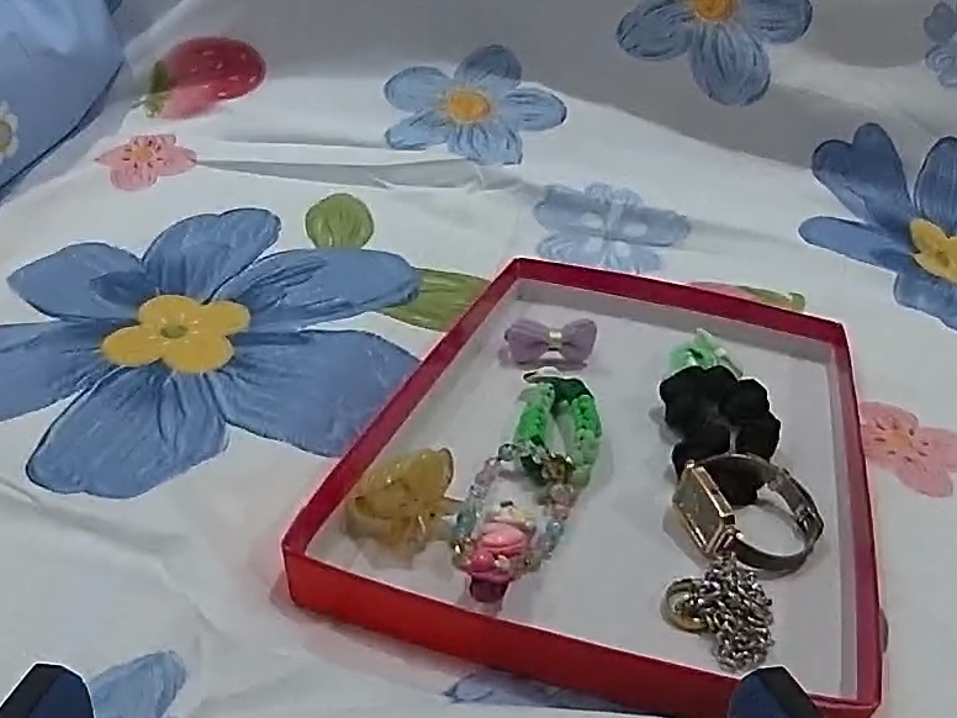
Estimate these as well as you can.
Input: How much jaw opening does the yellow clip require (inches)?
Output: 1.4 inches.
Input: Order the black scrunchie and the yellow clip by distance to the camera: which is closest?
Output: The yellow clip.
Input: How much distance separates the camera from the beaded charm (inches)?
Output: 10.9 inches.
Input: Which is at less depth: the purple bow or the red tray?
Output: The red tray.
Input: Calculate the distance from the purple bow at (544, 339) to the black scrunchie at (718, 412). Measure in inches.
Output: 4.1 inches.
